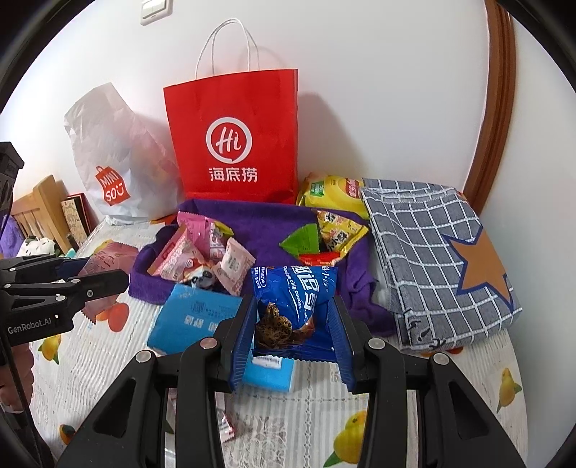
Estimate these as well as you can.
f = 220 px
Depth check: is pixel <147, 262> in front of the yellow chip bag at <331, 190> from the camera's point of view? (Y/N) Y.
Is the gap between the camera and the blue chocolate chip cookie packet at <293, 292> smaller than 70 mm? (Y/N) N.
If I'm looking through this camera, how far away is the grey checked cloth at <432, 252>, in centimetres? 32.2 cm.
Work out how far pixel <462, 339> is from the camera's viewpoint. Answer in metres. 0.207 m.
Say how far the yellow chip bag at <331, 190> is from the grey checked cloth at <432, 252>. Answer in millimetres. 222 mm.
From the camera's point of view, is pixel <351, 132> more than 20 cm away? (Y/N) Y.
